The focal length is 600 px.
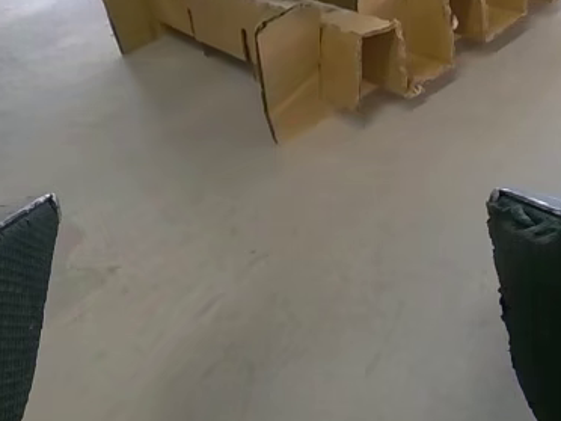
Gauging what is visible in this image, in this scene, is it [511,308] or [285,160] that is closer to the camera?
[511,308]

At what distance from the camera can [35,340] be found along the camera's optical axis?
8.7 centimetres

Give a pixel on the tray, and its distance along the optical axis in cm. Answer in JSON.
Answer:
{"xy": [341, 35], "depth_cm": 20.2}

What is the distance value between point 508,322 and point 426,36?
15.7cm

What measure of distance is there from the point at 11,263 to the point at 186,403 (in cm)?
7.6

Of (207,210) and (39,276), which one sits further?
(207,210)

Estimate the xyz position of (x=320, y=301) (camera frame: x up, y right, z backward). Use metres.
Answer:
(-0.024, 0.010, -0.162)

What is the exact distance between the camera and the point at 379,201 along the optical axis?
188 millimetres

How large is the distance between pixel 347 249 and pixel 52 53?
23.9cm

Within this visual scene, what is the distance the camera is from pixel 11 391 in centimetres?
7.7

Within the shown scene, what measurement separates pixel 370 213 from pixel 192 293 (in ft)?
0.192

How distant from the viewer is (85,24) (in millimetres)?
353

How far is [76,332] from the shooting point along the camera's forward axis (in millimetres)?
165

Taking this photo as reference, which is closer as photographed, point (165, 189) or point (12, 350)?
point (12, 350)

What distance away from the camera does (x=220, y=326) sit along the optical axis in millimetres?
160

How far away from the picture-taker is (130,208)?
0.675ft

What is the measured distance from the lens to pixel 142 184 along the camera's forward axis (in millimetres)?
216

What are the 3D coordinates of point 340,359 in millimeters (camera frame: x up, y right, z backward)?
(-35, 14, -147)
